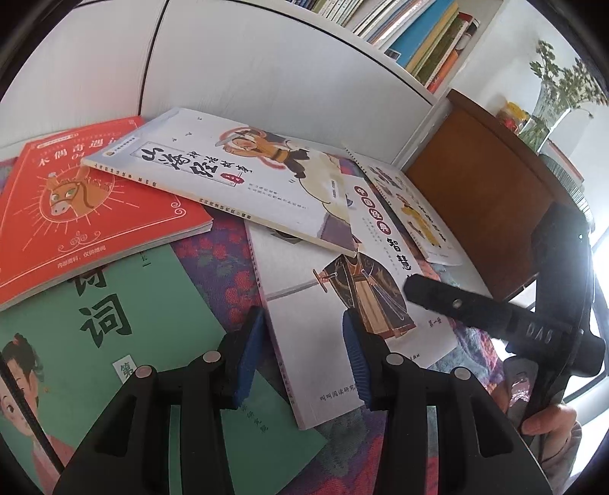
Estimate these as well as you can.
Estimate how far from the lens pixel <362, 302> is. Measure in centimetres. 15.3cm
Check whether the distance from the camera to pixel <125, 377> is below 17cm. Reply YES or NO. YES
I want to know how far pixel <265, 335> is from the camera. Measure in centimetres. 11.5cm
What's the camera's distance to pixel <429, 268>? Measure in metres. 0.229m
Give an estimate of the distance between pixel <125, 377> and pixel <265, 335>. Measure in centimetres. 7.5cm
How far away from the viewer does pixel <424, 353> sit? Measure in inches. 5.9in
